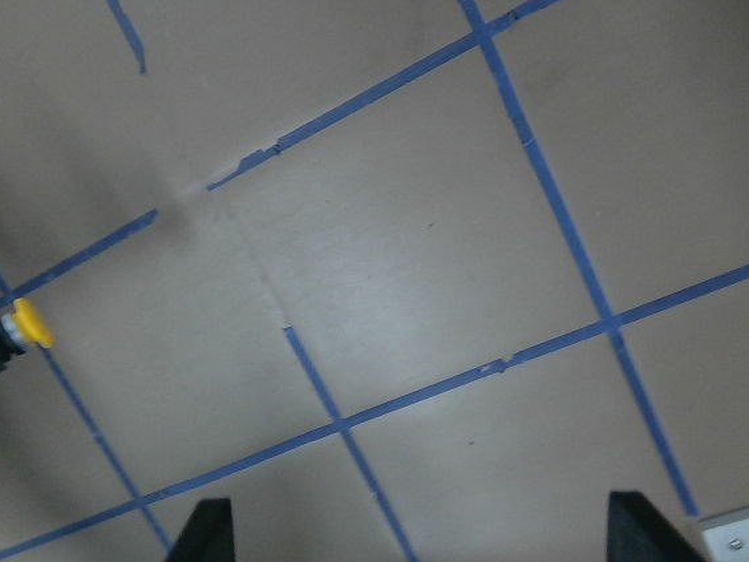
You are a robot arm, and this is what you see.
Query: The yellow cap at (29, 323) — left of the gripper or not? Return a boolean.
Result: true
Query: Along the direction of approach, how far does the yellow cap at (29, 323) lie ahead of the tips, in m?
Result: 0.26 m
